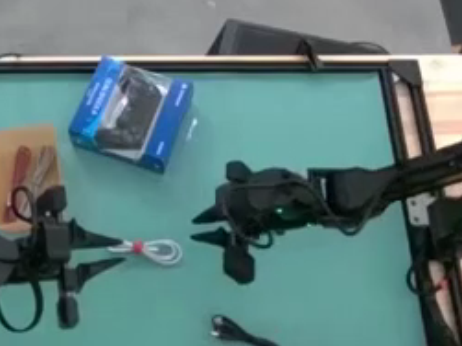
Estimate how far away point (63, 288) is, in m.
0.762
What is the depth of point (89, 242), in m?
0.792
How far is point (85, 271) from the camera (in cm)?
76.1
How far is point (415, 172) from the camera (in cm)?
74.7
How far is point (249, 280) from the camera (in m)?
0.841
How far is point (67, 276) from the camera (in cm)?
75.0
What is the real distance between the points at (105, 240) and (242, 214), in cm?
18.9
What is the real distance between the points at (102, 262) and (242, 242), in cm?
21.2
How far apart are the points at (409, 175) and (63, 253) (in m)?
0.448
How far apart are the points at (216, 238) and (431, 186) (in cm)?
30.2
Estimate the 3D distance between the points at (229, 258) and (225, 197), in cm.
8.6
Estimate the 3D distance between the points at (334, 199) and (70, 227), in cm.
36.1
